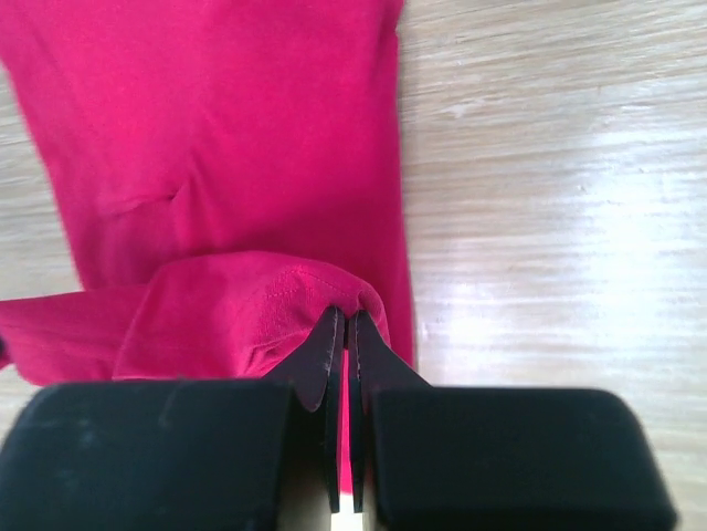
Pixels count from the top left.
pixel (662, 143) range from camera: 0.17 m
farther from viewpoint pixel (552, 288) vs pixel (607, 68): pixel (552, 288)
pixel (366, 242) observed depth: 0.20 m
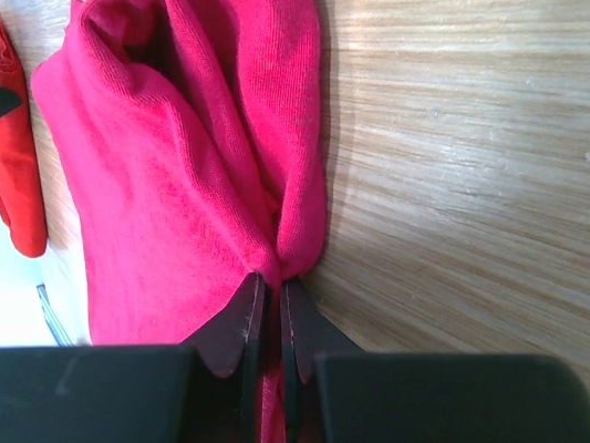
pixel (319, 318) range from camera: 0.10 m
farther from viewpoint pixel (279, 157) vs pixel (79, 230): pixel (79, 230)
pixel (21, 206) observed depth: 0.48 m
